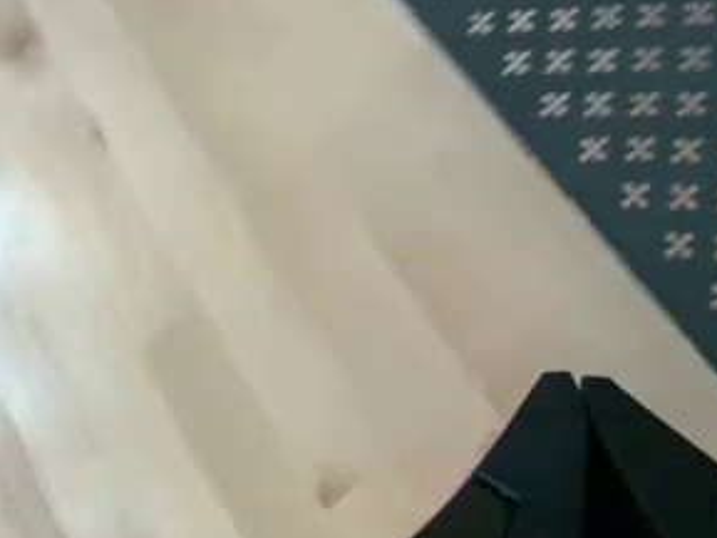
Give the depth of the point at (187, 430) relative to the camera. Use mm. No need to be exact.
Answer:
423 mm
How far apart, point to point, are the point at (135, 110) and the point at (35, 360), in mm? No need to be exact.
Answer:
150 mm
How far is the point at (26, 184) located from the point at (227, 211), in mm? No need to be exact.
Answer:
149 mm
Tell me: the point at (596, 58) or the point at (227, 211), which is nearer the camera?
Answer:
The point at (596, 58)
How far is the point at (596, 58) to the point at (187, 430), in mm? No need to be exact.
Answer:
301 mm
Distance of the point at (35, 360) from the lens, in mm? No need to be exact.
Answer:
486 mm
